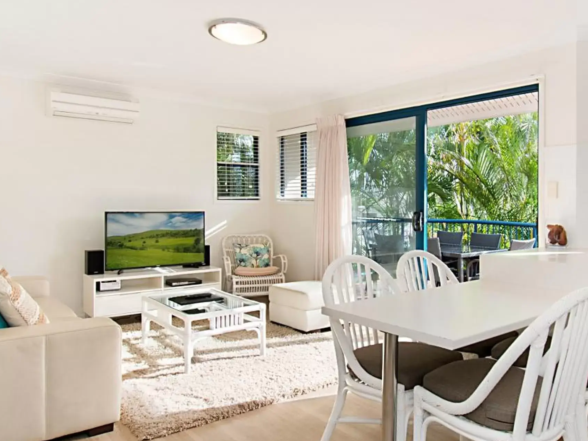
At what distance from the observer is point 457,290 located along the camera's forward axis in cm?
254

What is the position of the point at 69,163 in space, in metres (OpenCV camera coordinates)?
(-2.20, -0.57, 5.55)

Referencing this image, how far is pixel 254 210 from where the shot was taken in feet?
22.1

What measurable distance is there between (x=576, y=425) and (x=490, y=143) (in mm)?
6847

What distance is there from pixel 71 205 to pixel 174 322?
1.62 metres

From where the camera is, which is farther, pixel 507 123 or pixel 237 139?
pixel 507 123

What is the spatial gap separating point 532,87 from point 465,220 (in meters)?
3.83

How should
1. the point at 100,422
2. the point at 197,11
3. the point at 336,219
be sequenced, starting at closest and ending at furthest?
the point at 100,422 < the point at 197,11 < the point at 336,219

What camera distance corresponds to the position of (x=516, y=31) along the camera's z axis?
3.48 m

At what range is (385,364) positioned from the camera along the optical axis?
201 cm

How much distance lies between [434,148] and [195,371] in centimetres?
638

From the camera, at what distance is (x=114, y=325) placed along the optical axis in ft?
9.39

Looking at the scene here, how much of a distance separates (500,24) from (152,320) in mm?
3532

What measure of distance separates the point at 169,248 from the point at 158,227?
256mm

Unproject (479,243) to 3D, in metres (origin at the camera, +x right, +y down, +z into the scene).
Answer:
(2.32, 0.29, 6.21)

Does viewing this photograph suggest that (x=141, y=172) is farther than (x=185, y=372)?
Yes

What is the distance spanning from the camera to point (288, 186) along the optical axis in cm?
658

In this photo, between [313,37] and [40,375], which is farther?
[313,37]

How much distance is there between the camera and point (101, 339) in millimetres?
2819

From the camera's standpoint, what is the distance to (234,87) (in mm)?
5652

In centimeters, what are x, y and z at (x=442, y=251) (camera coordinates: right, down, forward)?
(185, 39, 623)

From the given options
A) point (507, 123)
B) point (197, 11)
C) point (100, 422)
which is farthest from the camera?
point (507, 123)

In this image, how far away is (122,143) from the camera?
5.84 m
